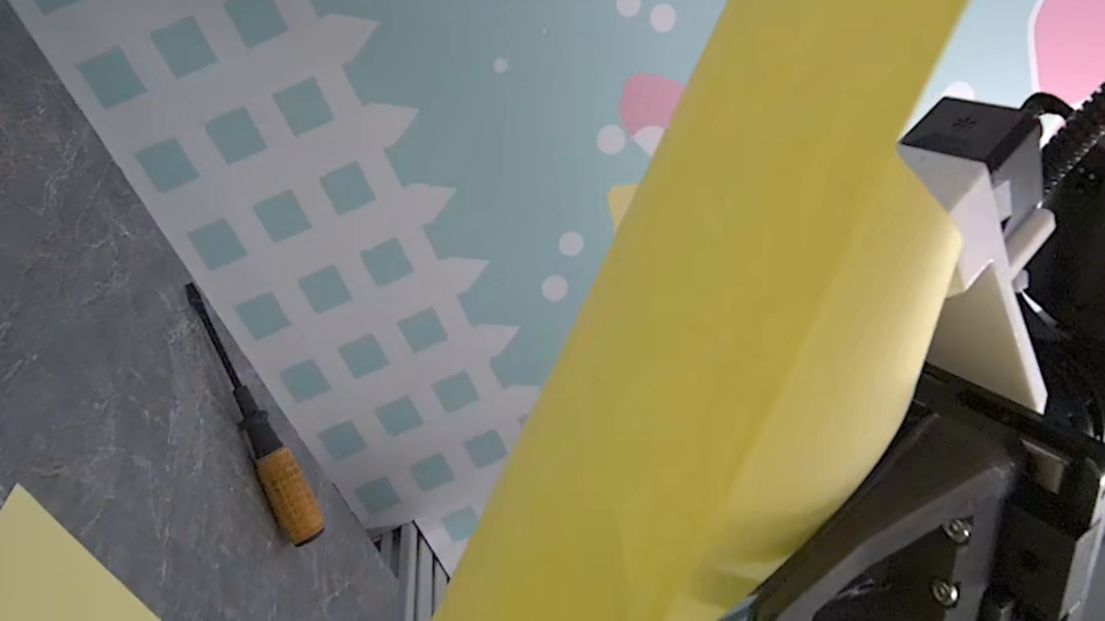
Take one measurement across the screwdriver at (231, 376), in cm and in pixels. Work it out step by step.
Real size ≈ 16.1 cm
Endpoints: (188, 286), (311, 540)
Apparent size = √((311 - 188)² + (540 - 286)²) = 282 px
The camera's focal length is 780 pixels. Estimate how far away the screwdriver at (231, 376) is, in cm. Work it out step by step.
Depth = focal length · real size / apparent size = 780 · 16.1 / 282 = 44.5 cm
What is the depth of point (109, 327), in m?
0.386
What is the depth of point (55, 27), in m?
0.485
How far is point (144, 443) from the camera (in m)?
0.376
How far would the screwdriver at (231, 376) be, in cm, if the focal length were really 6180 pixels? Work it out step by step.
Depth = focal length · real size / apparent size = 6180 · 16.1 / 282 = 352.8 cm
